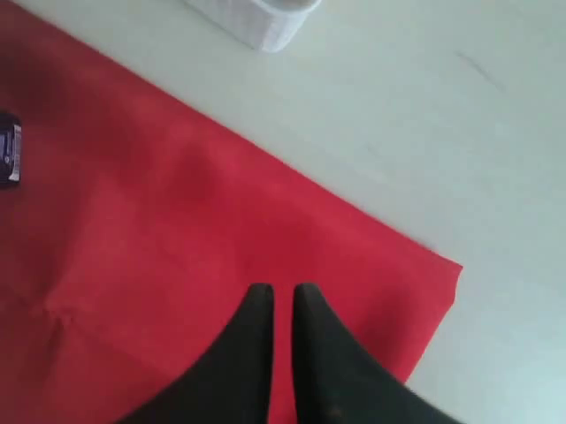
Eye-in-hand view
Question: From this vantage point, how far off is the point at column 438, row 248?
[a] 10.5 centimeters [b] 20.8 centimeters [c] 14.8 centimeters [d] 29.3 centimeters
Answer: [d]

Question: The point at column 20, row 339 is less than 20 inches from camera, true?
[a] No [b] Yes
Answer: [b]

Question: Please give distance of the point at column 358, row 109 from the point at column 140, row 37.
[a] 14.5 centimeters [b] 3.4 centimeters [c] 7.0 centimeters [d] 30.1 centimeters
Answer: [a]

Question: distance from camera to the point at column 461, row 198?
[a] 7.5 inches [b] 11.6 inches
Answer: [b]

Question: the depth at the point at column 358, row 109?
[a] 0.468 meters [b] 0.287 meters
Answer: [b]

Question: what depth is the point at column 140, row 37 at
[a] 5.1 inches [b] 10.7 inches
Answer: [b]

